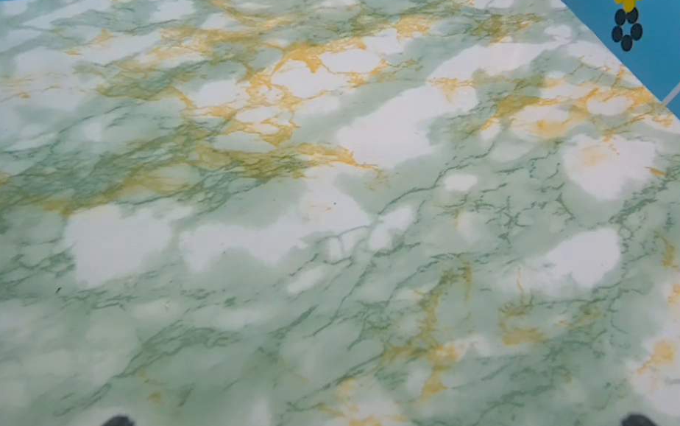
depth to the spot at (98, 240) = 8.9 in
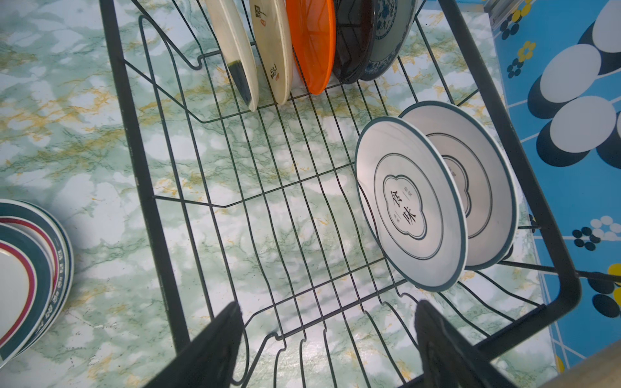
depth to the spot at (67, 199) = 11.3 in
